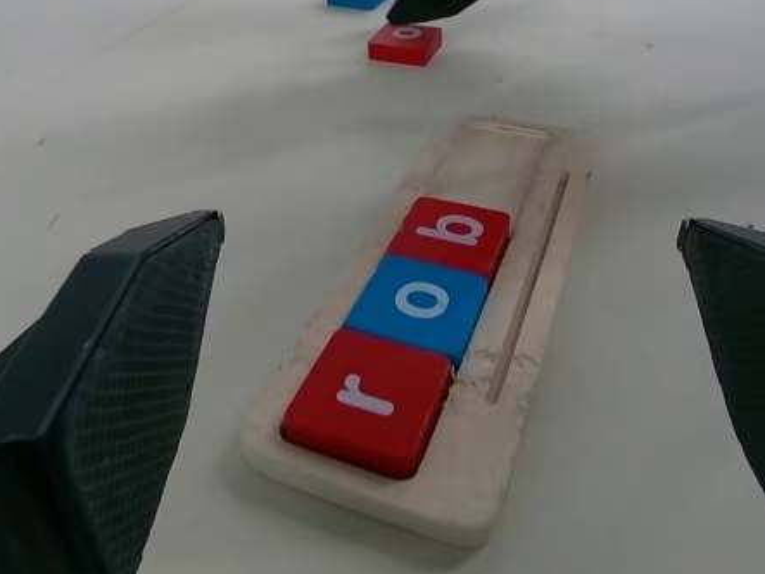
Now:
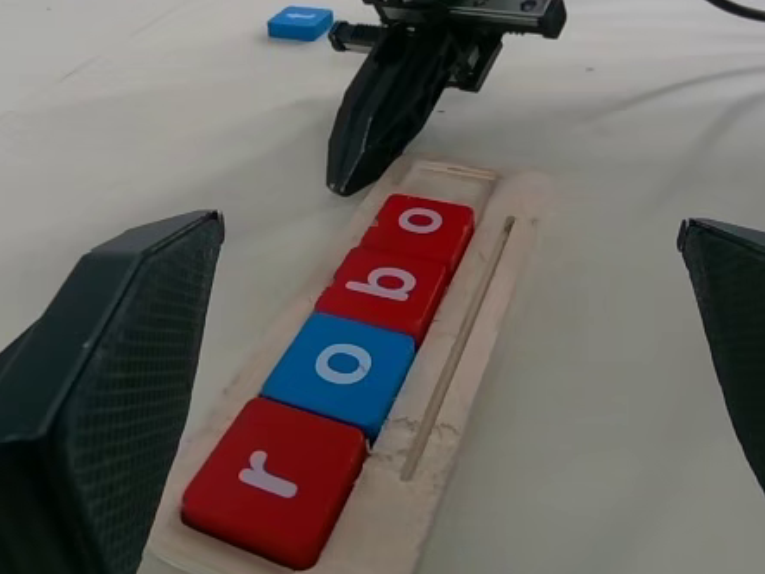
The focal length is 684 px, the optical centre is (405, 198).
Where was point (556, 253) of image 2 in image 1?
[618, 211]
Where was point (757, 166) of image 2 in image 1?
out of view
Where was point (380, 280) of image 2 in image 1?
[449, 227]
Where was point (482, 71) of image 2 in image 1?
moved
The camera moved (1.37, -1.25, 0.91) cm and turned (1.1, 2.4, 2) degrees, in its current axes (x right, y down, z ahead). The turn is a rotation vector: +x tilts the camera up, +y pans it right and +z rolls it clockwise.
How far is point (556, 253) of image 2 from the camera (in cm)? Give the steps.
Match in image 1: (618, 211)
Lens distortion: small
Corrected for the turn = (618, 211) rotated by (-1.1, -2.4, -2) degrees = (588, 217)
Disparity in y = 217 - 253 = -36 px
Pixels from centre = 217 - 198 = 19 px
Depth = (focal length * move down - pixels from centre * move ahead) / disparity = (684 * (-1.25) - 19 * 0.91) / (-36) = (-855 - 17.29) / (-36) = -872.29 / (-36) = 24.2 cm
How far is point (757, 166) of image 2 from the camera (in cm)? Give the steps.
Match in image 1: out of view, so can't triangulate
Estimated depth: about 28.1 cm
